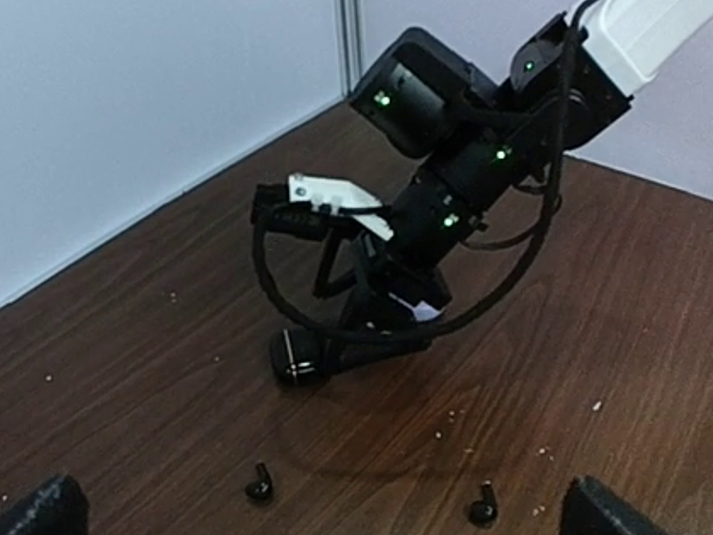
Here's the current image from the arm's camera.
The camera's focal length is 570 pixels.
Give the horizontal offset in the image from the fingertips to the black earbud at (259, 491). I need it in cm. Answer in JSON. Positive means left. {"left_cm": 4.2}
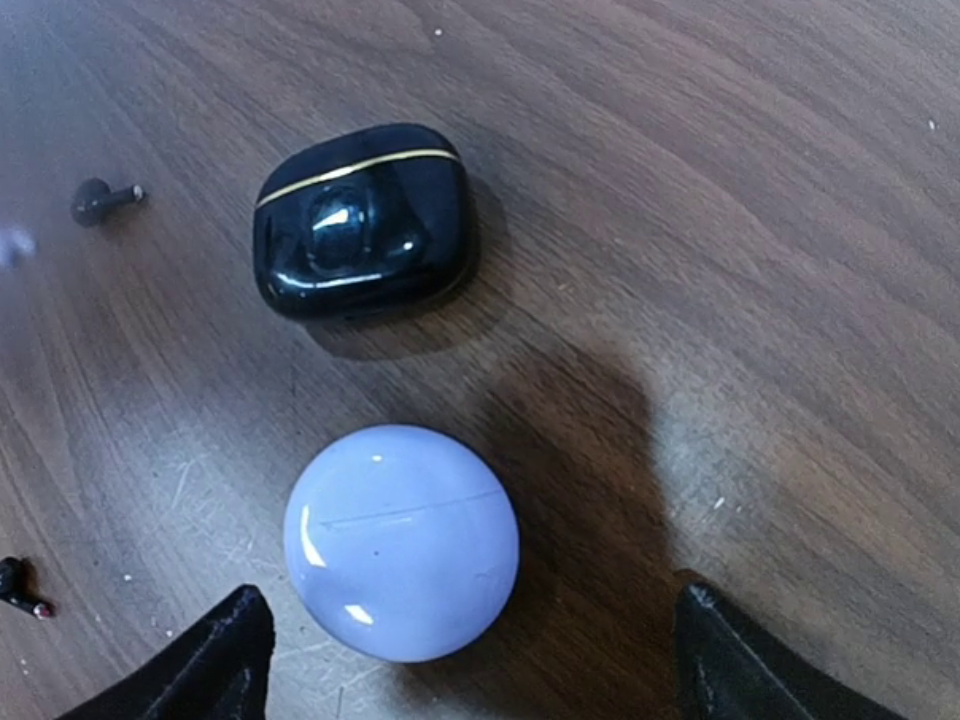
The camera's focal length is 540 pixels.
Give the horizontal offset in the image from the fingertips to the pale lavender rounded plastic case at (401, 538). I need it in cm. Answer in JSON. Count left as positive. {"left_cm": 1.3}
